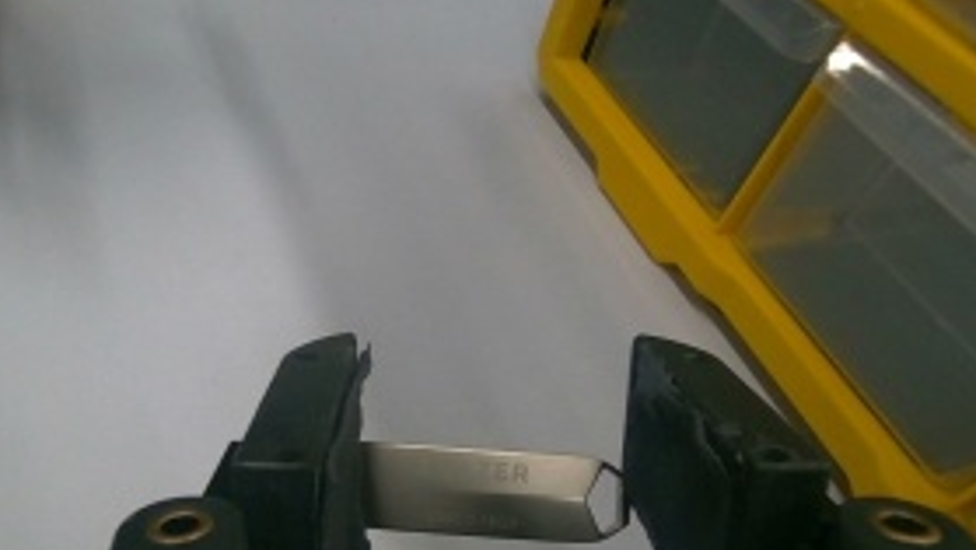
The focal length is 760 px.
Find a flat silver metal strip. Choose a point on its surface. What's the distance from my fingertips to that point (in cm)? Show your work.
Where the fingertips would meet: at (489, 391), depth ~ 11.2 cm
Flat silver metal strip: at (477, 492), depth ~ 9.7 cm
Forward = object depth - fingertip depth = 9.7 - 11.2 = -1.5 cm
Right of the fingertips ~ -0.3 cm
Down from the fingertips ~ 1.2 cm
Distance = sqrt(forward**2 + right**2 + down**2) = sqrt((-1.5)**2 + (-0.3)**2 + 1.2**2) = 1.9 cm
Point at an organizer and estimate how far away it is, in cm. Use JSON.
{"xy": [666, 190], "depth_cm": 30.0}
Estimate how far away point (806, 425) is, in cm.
26.2
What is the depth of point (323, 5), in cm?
38.0
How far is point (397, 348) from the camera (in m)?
0.249
